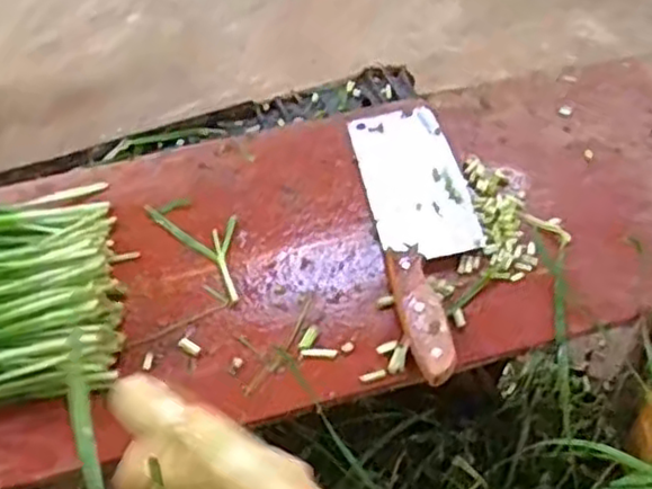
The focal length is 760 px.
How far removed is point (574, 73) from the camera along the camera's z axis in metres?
0.75

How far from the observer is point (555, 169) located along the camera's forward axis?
0.68 meters

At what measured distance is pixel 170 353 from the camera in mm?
573

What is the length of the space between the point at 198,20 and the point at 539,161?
88.9 centimetres

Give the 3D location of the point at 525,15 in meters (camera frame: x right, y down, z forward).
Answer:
(0.382, -0.440, 1.448)

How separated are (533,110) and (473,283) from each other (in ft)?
0.70

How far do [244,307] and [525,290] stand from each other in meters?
0.22

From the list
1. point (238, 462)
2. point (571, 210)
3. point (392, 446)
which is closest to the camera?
point (238, 462)

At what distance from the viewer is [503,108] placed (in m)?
0.72

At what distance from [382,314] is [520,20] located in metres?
1.03

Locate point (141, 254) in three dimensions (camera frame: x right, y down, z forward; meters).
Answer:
(-0.152, 0.008, 0.626)

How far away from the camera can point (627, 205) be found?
658 mm

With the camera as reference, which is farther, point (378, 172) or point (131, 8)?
point (131, 8)

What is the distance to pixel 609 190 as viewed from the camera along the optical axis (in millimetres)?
665

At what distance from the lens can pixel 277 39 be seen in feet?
4.42

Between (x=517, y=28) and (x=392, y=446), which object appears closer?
(x=392, y=446)

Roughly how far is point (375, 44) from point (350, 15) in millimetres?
98

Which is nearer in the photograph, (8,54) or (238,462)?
(238,462)

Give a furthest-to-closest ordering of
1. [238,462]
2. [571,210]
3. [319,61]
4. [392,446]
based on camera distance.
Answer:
1. [319,61]
2. [392,446]
3. [571,210]
4. [238,462]

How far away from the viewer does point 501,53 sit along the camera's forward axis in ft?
4.48

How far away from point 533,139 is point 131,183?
1.210 ft

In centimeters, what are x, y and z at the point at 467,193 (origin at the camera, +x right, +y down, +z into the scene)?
(12.0, -4.3, 63.8)

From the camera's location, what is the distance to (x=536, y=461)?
743mm
